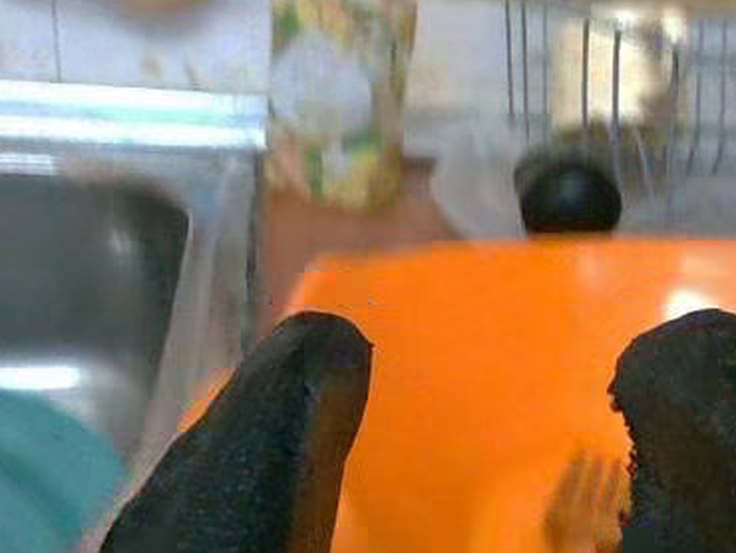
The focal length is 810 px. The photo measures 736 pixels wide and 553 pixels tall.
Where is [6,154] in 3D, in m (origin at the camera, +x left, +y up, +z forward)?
(0.215, 0.073, 0.496)

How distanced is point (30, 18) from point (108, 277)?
19.3cm

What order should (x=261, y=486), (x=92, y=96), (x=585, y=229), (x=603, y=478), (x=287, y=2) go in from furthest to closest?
(x=92, y=96)
(x=287, y=2)
(x=585, y=229)
(x=603, y=478)
(x=261, y=486)

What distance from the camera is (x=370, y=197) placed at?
0.471 m

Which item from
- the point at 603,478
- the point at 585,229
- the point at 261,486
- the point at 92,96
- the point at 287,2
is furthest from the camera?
the point at 92,96

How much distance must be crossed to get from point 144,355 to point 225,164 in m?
0.127

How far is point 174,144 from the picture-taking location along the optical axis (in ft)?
1.765

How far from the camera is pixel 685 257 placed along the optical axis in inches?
10.47

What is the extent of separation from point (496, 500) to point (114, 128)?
405mm

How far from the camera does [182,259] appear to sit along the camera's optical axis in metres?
0.424

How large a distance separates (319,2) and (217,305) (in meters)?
0.187

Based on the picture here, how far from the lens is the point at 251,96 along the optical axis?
22.65 inches

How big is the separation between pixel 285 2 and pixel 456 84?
0.177 metres

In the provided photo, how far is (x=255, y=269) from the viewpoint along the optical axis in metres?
0.389

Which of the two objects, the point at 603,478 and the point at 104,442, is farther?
the point at 104,442

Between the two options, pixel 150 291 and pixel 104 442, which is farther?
pixel 150 291

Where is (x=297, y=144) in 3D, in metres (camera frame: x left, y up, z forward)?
(0.040, 0.077, 0.469)

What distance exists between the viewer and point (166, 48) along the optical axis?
0.561m

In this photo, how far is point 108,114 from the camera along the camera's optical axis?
54.5 cm

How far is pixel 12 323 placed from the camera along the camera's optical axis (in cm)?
51.4

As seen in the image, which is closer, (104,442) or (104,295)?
(104,442)

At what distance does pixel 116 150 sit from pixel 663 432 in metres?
0.488

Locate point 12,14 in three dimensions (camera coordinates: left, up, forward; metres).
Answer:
(0.234, 0.173, 0.545)
